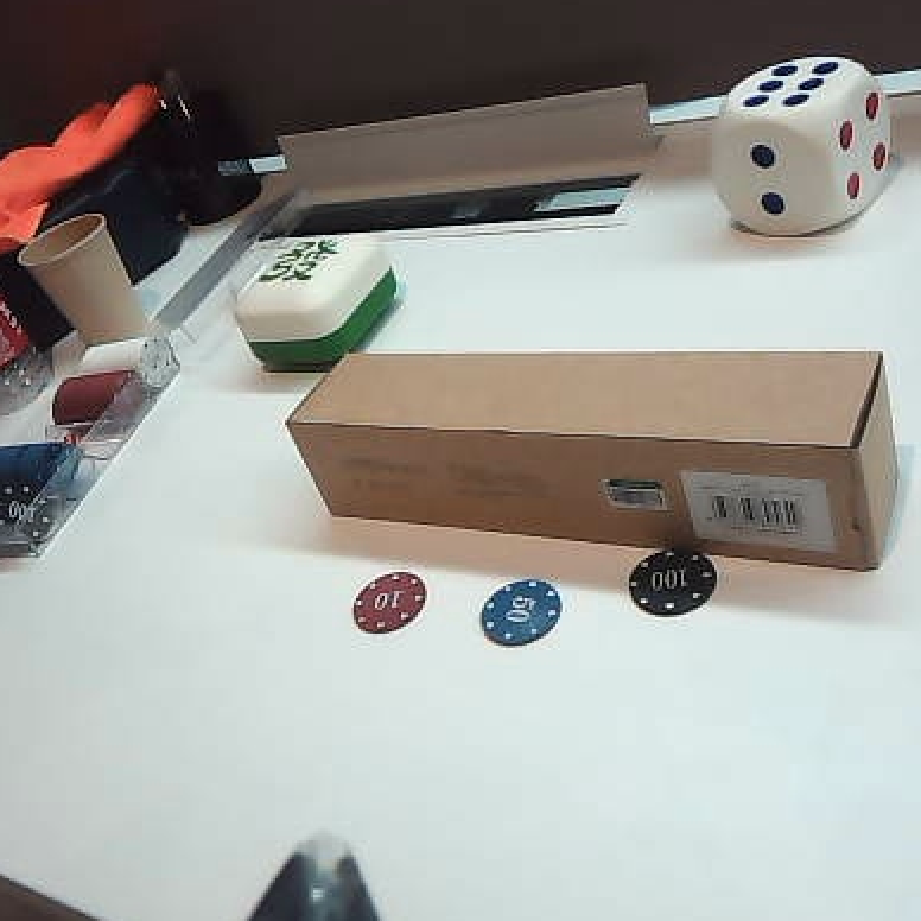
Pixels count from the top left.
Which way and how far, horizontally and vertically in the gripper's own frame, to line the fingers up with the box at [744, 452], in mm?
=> right 134mm, down 154mm
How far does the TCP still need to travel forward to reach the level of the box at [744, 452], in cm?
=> 31.4cm
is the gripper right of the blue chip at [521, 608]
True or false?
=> false
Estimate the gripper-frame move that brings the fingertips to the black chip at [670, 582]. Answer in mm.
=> right 113mm, down 225mm, forward 317mm
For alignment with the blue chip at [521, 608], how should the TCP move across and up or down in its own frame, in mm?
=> right 48mm, down 248mm
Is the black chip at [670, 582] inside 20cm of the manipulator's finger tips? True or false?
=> false
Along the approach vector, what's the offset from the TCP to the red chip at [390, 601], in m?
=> 0.353m
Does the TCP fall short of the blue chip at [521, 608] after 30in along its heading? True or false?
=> false
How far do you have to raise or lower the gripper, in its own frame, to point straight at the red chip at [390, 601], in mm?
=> down 269mm
